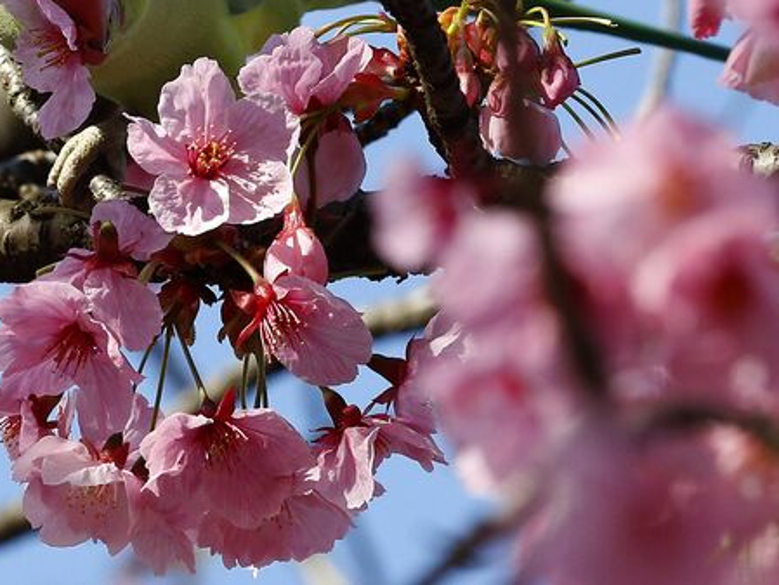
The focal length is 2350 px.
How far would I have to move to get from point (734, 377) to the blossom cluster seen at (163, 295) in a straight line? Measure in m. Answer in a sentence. Point (734, 377) and the blossom cluster seen at (163, 295) are 0.159 m apart.
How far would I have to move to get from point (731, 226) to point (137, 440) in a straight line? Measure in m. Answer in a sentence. Point (731, 226) and point (137, 440) are 0.168 m apart.
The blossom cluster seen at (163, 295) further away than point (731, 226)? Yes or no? yes
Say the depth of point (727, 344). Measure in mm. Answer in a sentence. The range from the camera to point (727, 344) is 291 mm.
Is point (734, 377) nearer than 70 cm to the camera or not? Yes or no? yes
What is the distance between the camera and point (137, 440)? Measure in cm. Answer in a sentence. Point (137, 440) is at a depth of 43.0 cm.
